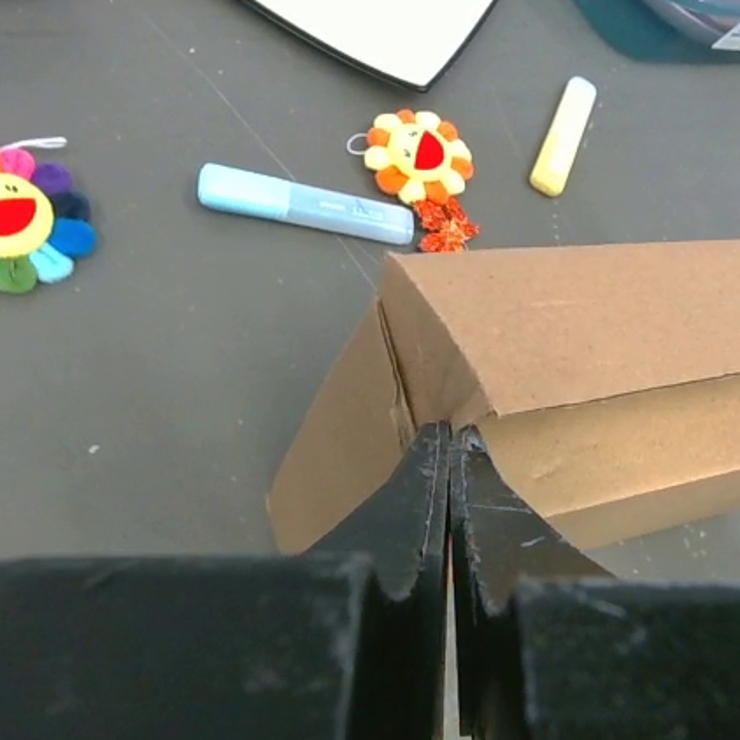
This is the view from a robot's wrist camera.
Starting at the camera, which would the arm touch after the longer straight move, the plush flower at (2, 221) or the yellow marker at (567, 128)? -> the yellow marker
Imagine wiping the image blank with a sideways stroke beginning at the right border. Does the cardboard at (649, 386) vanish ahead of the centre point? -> yes
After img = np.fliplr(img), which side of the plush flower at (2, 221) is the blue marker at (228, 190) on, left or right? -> left
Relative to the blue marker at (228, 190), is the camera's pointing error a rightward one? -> yes
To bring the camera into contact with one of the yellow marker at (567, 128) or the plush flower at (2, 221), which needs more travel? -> the yellow marker
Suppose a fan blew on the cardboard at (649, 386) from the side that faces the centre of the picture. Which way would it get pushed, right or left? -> right
